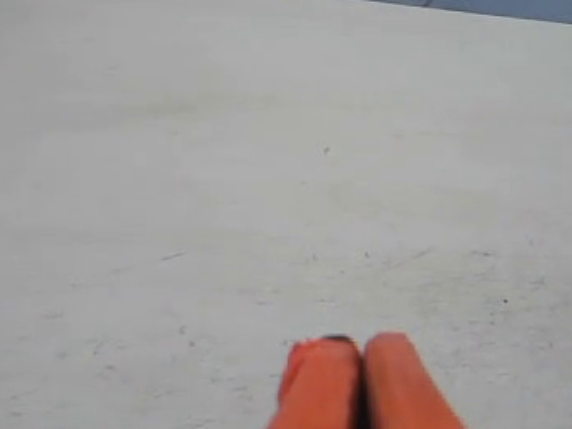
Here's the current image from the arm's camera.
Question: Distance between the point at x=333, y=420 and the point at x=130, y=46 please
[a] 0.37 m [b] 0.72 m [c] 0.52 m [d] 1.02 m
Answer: c

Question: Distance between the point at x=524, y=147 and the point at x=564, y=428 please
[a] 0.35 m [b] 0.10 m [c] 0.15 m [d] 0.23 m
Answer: d

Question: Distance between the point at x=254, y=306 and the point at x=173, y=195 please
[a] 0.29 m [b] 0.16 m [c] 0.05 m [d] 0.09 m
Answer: d

